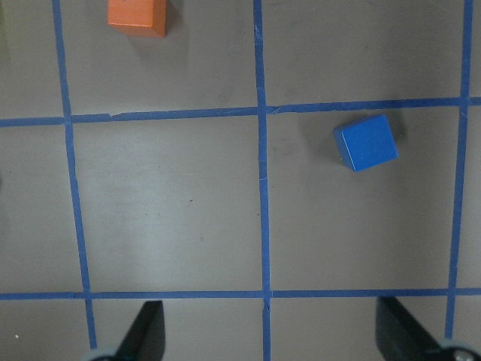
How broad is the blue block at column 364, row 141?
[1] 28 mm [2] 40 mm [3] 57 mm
3
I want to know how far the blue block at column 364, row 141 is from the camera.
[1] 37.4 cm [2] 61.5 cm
1
